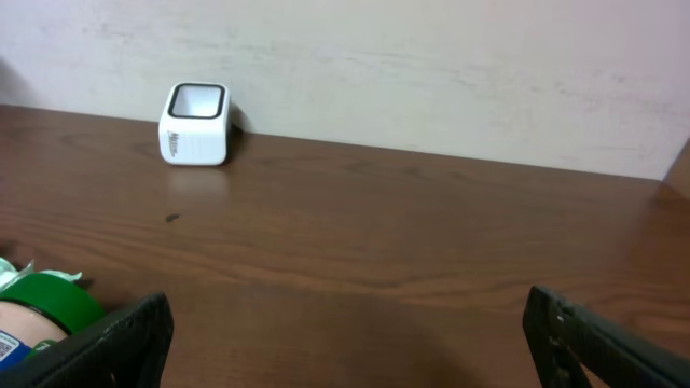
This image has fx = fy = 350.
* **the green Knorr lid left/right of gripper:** left
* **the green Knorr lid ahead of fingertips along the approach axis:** 10cm
